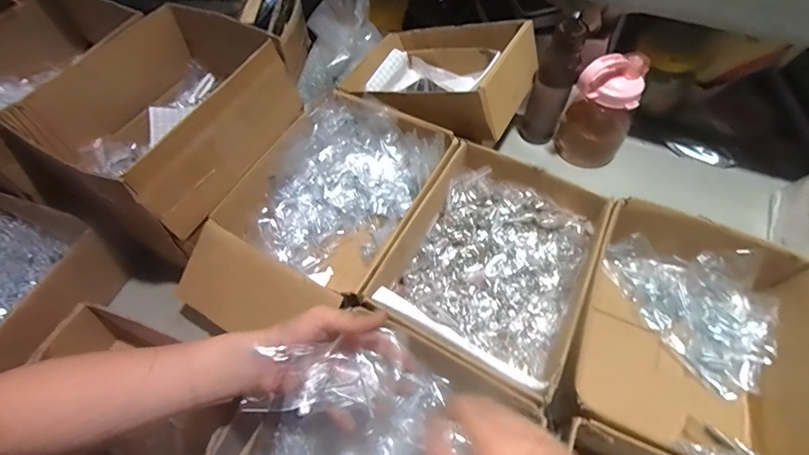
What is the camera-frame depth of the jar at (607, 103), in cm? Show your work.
Opposite edges: (629, 52), (578, 167)
Physical span across the line of sight ≈ 22.2 cm
Span in pixels = √((629 - 578)² + (167 - 52)²) = 126 px
Focal length ≈ 410 px
Distance from the camera = focal length × physical span / span in pixels = 410 × 22.2 / 126 = 72.2 cm
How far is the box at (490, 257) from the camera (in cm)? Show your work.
Opposite edges: (385, 259), (569, 351)
Physical span across the line of sight ≈ 29.4 cm
Span in pixels = √((569 - 385)² + (351 - 259)²) = 206 px
Distance from the camera = focal length × physical span / span in pixels = 410 × 29.4 / 206 = 58.5 cm
